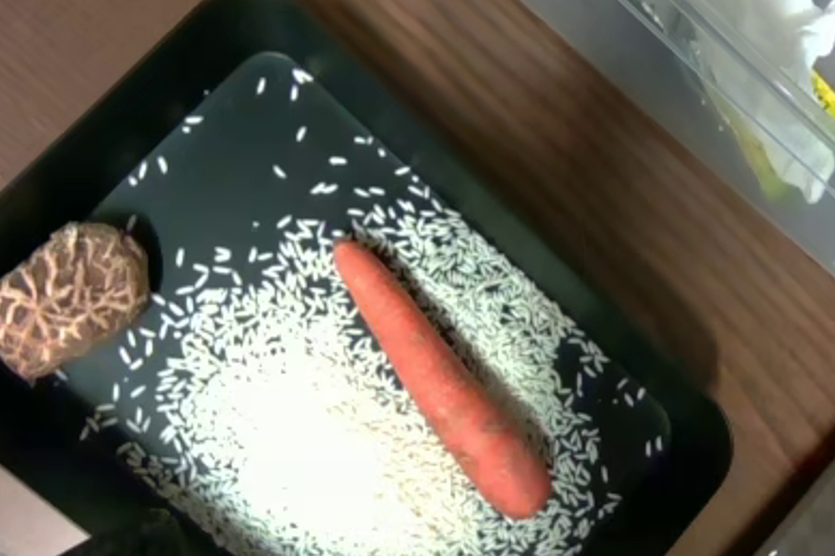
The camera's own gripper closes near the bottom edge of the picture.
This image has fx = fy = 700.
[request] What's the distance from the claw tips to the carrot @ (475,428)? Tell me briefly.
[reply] 18.3 cm away.
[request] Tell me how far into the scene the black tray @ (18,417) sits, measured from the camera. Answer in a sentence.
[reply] That's 26.6 cm.
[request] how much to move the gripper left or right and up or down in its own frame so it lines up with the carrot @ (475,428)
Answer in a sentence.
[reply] Aligning the claw with the carrot @ (475,428) in the gripper's frame takes 1.5 cm left and 9.6 cm down.
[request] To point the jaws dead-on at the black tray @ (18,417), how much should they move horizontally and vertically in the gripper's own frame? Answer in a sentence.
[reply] The gripper should go 19.0 cm left and 8.6 cm down.
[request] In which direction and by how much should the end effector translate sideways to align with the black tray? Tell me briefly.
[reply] From here, 19.0 cm left.
